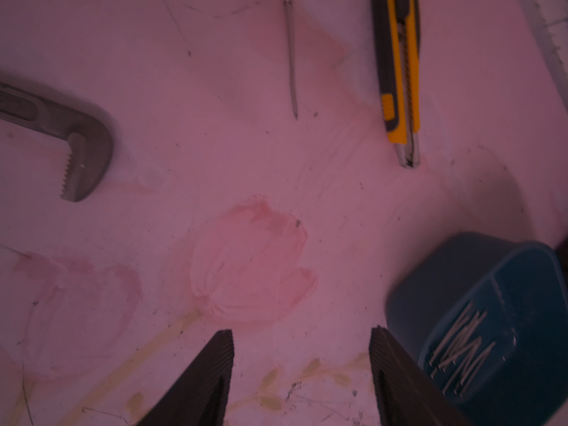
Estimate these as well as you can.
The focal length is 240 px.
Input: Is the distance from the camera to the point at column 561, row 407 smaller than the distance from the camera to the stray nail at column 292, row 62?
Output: No
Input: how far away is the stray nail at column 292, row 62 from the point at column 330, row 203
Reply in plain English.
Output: In the real scene, the point at column 330, row 203 and the stray nail at column 292, row 62 are separated by 10.7 cm, point to point.
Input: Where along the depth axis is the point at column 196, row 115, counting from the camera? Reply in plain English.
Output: The point at column 196, row 115 appears at a camera distance of 17.1 cm.
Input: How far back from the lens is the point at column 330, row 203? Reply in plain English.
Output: Relative to the camera, the point at column 330, row 203 sits at a depth of 20.7 cm.
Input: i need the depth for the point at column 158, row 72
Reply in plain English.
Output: From the viewpoint of this photo, the point at column 158, row 72 is 16.0 cm away.
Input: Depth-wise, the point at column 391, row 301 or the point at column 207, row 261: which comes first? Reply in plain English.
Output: For the point at column 391, row 301 versus the point at column 207, row 261, closer to the camera is the point at column 207, row 261.
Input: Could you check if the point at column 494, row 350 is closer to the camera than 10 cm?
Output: No
